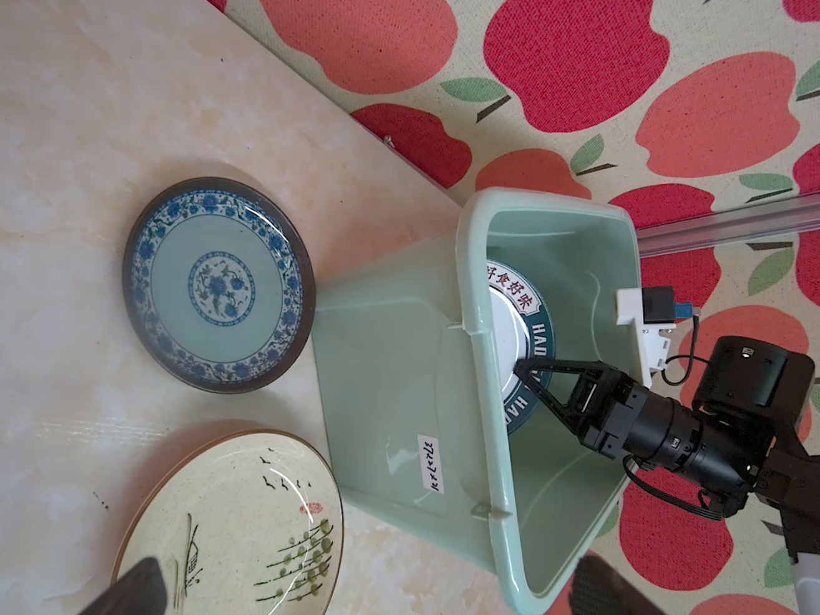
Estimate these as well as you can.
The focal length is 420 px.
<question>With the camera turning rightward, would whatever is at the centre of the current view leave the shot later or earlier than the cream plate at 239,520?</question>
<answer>Later.</answer>
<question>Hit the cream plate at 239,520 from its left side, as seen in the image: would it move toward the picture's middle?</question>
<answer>Yes.</answer>
